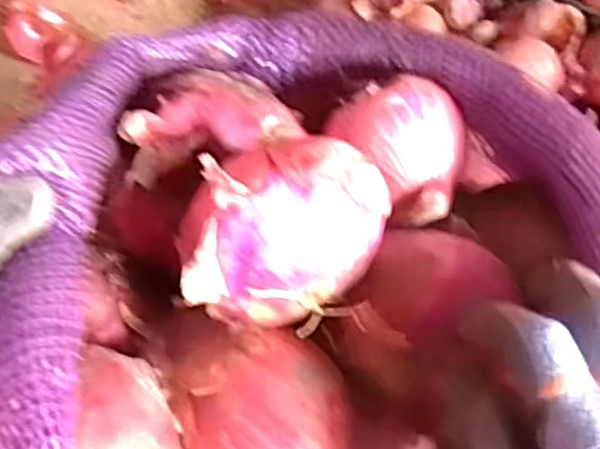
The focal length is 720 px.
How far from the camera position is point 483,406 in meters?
0.256

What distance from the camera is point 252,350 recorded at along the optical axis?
11.28 inches

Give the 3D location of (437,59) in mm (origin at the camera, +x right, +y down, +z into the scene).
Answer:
(68, -81, 359)

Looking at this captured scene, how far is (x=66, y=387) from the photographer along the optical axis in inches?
9.29

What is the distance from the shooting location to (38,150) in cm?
26.8

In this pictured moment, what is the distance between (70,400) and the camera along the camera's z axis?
236 millimetres

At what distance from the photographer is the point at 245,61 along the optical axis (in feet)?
1.272

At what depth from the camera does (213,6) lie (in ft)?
2.709

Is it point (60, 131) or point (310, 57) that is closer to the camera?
point (60, 131)

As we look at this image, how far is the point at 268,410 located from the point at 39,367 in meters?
0.093

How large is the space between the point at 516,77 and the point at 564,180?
0.054 m

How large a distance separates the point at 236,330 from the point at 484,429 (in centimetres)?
10.4

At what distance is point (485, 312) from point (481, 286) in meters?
0.029

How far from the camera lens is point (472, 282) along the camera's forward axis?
309 mm

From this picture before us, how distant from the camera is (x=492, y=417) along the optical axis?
253 millimetres

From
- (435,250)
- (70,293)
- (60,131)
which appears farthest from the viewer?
(435,250)

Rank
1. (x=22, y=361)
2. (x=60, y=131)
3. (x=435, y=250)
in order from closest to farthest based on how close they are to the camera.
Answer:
1. (x=22, y=361)
2. (x=60, y=131)
3. (x=435, y=250)

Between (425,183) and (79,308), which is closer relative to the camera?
(79,308)

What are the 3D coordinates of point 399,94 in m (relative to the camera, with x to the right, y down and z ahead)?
(0.048, -0.062, 0.351)

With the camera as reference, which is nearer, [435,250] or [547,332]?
[547,332]

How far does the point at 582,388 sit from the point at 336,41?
22.0cm

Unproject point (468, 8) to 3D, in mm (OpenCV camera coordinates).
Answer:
(156, -200, 679)

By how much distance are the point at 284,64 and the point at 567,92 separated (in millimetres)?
368
